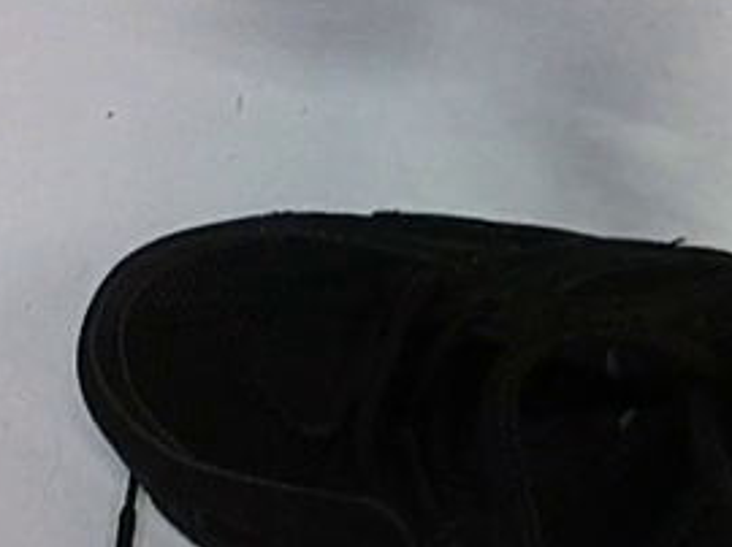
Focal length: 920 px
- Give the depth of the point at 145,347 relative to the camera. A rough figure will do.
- 20 cm.
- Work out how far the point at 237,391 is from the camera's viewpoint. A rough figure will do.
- 18 cm.
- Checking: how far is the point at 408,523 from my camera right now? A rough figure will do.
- 16 cm.
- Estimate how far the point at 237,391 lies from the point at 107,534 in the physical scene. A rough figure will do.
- 10 cm.
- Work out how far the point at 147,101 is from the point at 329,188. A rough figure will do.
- 8 cm.
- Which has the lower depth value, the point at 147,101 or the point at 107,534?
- The point at 107,534.
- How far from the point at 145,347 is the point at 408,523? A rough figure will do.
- 7 cm.
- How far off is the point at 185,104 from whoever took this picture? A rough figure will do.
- 31 cm.
